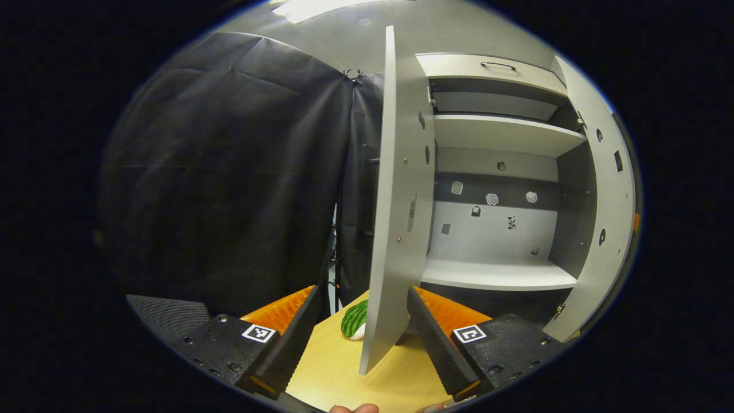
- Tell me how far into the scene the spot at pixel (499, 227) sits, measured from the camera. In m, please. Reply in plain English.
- From the viewpoint of this photo, the spot at pixel (499, 227) is 0.509 metres away.
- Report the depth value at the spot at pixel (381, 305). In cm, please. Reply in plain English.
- Seen from the camera, the spot at pixel (381, 305) lies at a depth of 15.9 centimetres.
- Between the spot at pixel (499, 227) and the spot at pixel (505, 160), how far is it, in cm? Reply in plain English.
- The straight-line distance between the spot at pixel (505, 160) and the spot at pixel (499, 227) is 26.7 centimetres.
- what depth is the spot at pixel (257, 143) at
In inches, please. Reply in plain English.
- The spot at pixel (257, 143) appears at a camera distance of 18.4 inches.
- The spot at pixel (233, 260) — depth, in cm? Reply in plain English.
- Measured from the camera, the spot at pixel (233, 260) is 43.1 centimetres away.
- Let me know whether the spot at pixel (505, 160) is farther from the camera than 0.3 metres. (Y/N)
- Y.
